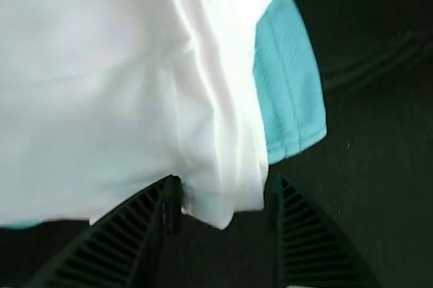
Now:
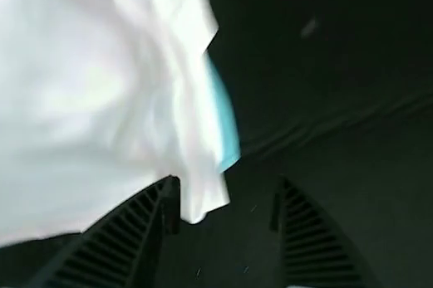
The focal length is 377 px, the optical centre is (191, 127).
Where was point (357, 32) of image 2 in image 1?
out of view
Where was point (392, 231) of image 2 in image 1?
out of view
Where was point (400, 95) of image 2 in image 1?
out of view
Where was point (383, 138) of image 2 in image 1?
out of view
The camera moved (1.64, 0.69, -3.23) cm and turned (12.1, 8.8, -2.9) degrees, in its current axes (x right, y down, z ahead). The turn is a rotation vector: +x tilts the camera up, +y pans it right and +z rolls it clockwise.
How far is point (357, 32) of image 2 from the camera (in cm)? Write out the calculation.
In image 1: out of view, so can't triangulate
Depth by eye ~ 28.2 cm
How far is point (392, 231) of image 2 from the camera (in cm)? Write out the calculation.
In image 1: out of view, so can't triangulate
Depth by eye ~ 27.6 cm
